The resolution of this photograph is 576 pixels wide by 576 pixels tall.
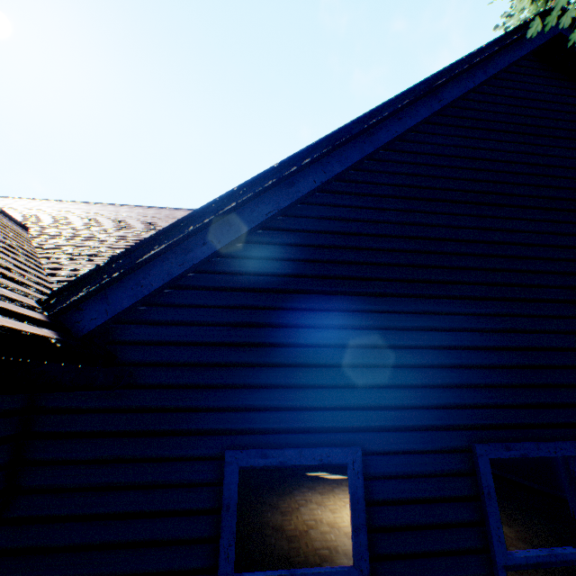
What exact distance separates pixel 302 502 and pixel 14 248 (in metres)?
8.49

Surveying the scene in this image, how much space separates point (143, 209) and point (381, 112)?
7088mm

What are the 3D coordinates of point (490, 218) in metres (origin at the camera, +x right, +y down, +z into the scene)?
(2.23, -0.77, 3.18)

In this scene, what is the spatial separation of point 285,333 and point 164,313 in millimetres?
1042

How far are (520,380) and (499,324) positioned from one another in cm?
52

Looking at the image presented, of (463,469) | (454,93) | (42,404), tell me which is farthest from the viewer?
(454,93)

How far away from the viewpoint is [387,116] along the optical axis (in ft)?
9.30

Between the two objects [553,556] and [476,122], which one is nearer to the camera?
[553,556]

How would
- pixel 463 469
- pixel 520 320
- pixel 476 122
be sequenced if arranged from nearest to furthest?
pixel 463 469
pixel 520 320
pixel 476 122

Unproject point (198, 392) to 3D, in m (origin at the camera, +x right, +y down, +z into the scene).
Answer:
(-0.70, 0.82, 2.26)

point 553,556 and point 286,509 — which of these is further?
point 286,509

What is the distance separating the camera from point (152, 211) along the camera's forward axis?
7.56 meters

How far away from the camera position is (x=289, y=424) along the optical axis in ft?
7.45

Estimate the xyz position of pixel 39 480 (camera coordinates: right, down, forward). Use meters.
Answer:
(-1.70, 1.32, 1.97)

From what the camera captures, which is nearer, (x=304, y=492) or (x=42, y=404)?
(x=42, y=404)

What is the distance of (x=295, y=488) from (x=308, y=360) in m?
8.44

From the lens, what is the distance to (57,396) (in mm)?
2141

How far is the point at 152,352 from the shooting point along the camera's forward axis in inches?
91.2

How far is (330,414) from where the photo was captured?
7.65 ft

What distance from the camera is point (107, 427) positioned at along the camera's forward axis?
2117 millimetres

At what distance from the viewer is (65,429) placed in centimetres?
208

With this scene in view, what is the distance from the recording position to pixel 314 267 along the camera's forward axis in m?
2.73

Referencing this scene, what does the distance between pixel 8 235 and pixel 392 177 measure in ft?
13.8
